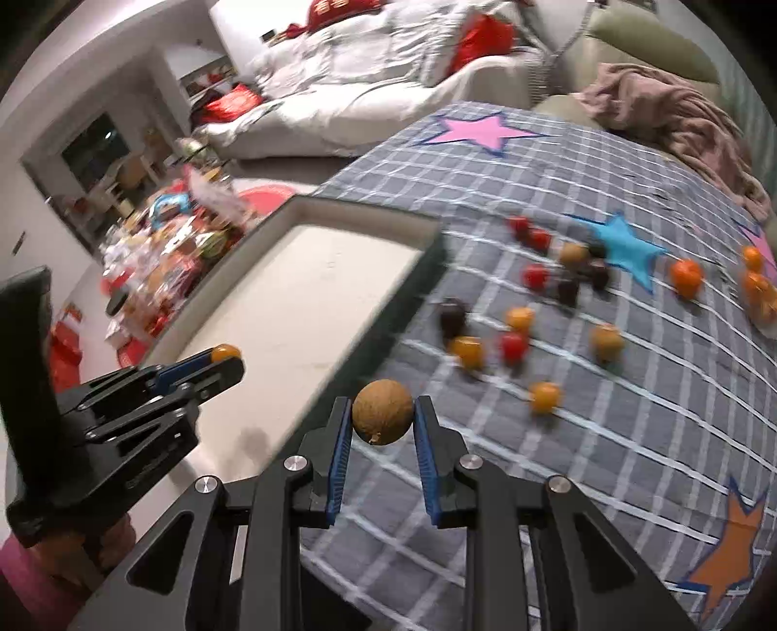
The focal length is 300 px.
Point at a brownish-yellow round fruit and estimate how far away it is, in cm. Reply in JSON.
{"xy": [381, 415], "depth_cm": 10.5}
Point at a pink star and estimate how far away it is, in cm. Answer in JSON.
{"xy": [489, 132], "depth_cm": 40.6}
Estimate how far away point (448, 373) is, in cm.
20.9
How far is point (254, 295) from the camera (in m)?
0.299
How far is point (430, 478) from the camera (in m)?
0.072
